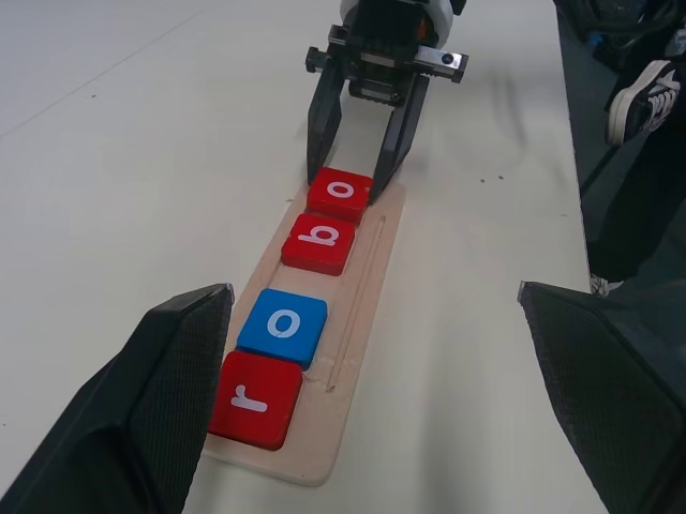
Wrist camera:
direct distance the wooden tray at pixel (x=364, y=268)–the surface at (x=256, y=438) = 9cm
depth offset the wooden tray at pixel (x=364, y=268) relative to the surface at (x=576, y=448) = 13cm
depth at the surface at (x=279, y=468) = 15cm
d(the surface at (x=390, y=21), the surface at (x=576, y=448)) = 22cm
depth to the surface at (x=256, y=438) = 15cm
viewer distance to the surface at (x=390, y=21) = 22cm
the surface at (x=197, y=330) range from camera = 8cm
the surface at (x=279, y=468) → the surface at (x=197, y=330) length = 9cm
